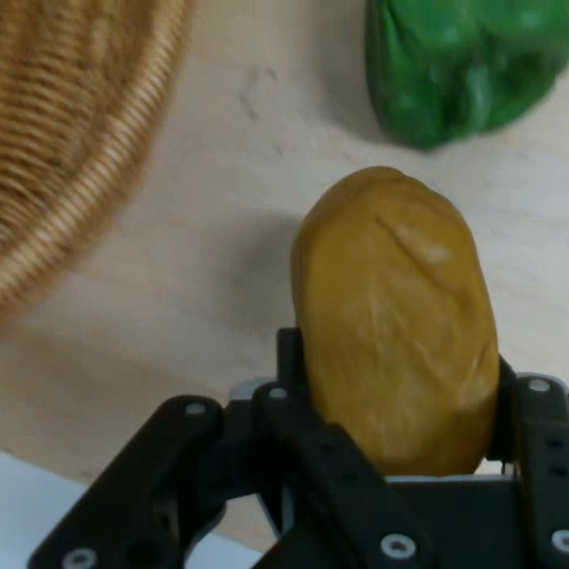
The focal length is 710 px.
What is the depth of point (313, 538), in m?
0.103
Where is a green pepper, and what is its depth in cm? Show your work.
Location: (470, 59)
Opposite edges: (366, 75), (560, 75)
Span in the image = 560 − 366 = 194 px
Real span ≈ 6.4 cm
Distance from the camera = focal length × real span / span in the image = 710 × 6.4 / 194 = 23.4 cm
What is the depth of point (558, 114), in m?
0.267
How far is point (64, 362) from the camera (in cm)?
25.1
